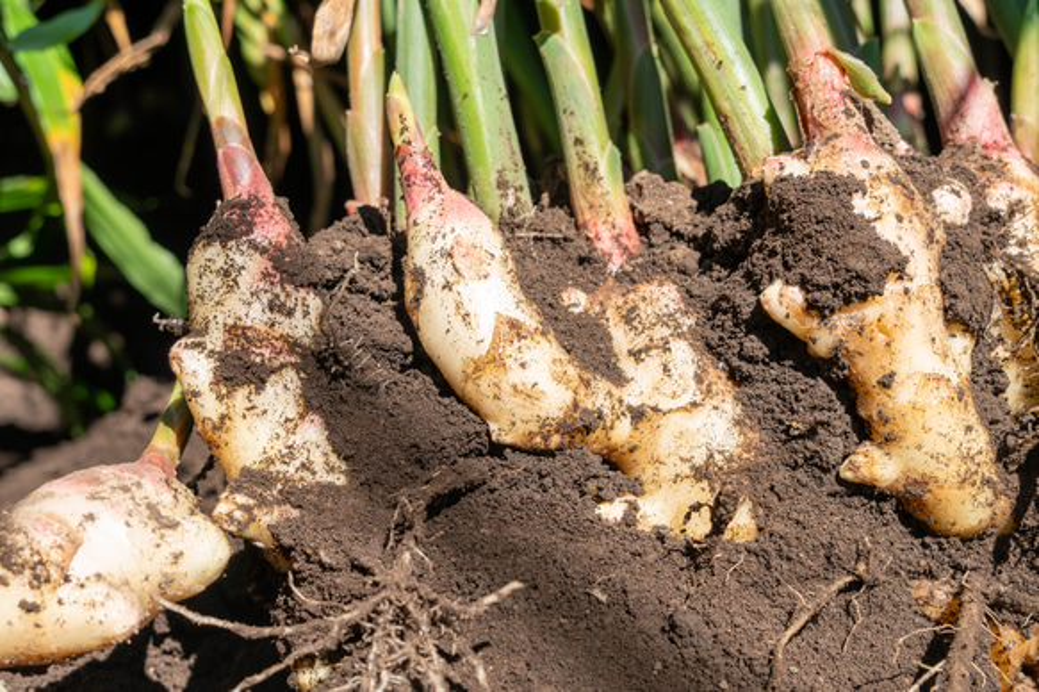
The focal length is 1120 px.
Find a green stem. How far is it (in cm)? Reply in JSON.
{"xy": [170, 432], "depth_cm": 36.0}
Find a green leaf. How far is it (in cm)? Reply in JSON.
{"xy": [132, 248], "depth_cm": 44.1}
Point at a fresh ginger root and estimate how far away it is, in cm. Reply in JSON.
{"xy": [893, 327], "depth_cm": 32.1}
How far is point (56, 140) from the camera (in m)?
0.40
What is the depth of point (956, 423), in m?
0.33
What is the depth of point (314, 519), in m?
0.34
